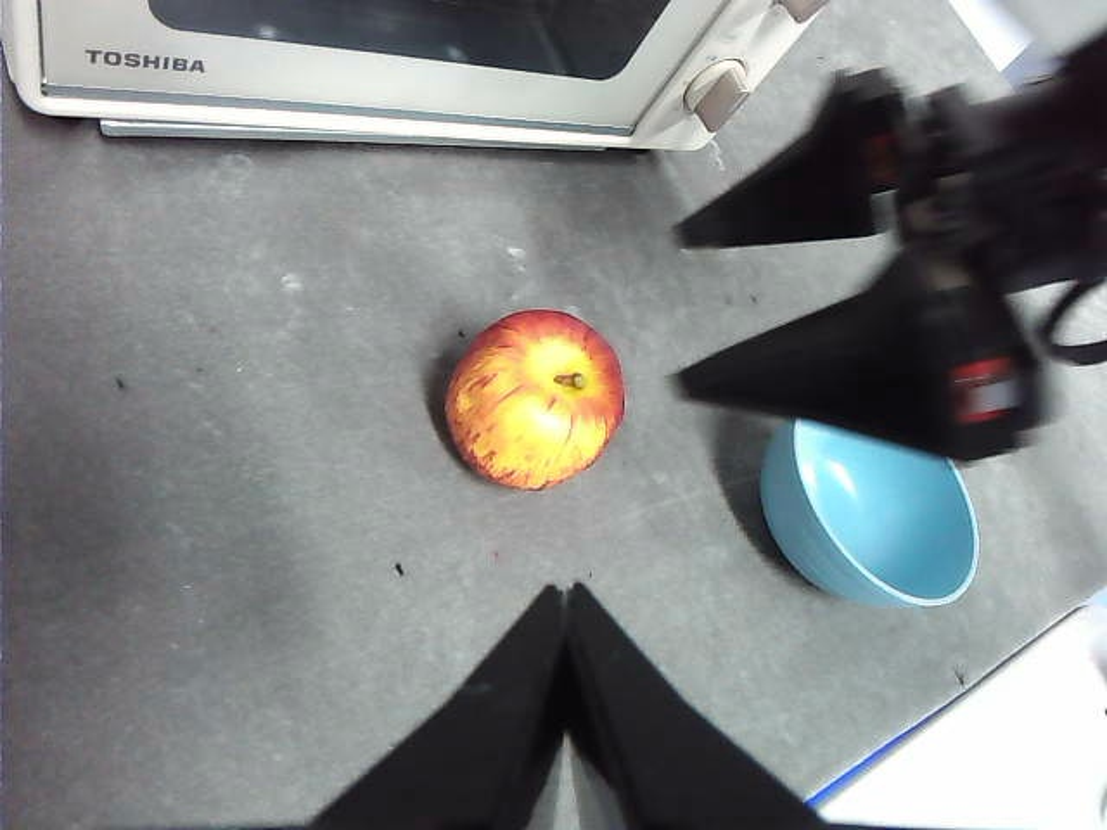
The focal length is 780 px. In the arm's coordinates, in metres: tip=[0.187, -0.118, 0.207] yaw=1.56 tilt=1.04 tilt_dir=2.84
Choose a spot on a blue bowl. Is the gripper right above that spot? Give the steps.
Blue bowl: pixel (874, 521)
Spot straight below the gripper: (324, 804)
Error right in the image ≈ 0.275 m
Error up in the image ≈ 0.160 m
Image right, in the arm's axes = (cos(yaw), sin(yaw)) = (cos(1.56), sin(1.56)) = (0.011, 1.000)
Image up, in the arm's axes = (-sin(yaw), cos(yaw)) = (-1.000, 0.011)
Move = error right × image right + error up × image up = 0.275 × (0.011, 1.000) + 0.160 × (-1.000, 0.011) = (-0.157, 0.277) m
Goal = tip + move = (0.187, -0.118) + (-0.157, 0.277) = (0.030, 0.159) m
Distance to move = √((-0.157)² + 0.277²) = 0.318 m
Lined up (within 0.02 m)? 0.318 ≥ 0.02, so no
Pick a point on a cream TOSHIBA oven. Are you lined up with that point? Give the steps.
Cream TOSHIBA oven: pixel (348, 71)
Spot straight below the gripper: (324, 804)
Error right in the image ≈ -0.054 m (measured in the arm's xy plane; from this camera angle, the point appears right of the landing spot)
Error up in the image ≈ 0.271 m
Image right, in the arm's axes = (cos(yaw), sin(yaw)) = (cos(1.56), sin(1.56)) = (0.011, 1.000)
Image up, in the arm's axes = (-sin(yaw), cos(yaw)) = (-1.000, 0.011)
Move = error right × image right + error up × image up = -0.054 × (0.011, 1.000) + 0.271 × (-1.000, 0.011) = (-0.272, -0.051) m
Goal = tip + move = (0.187, -0.118) + (-0.272, -0.051) = (-0.085, -0.169) m
Distance to move = √((-0.272)² + (-0.051)²) = 0.277 m
Lined up (within 0.02 m)? 0.277 ≥ 0.02, so no
